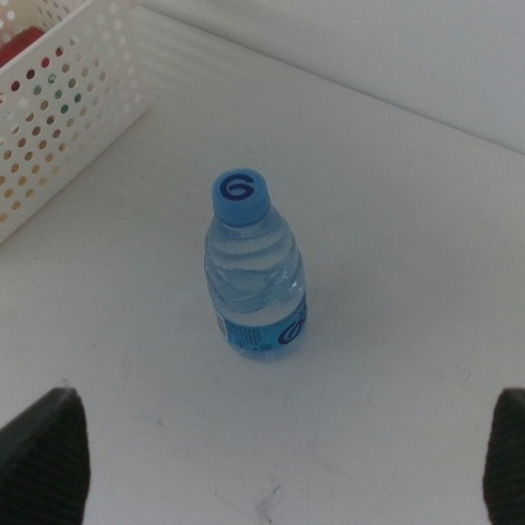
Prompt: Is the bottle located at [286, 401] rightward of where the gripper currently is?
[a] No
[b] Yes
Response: [b]

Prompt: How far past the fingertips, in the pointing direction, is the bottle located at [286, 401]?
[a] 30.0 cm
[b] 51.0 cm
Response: [a]

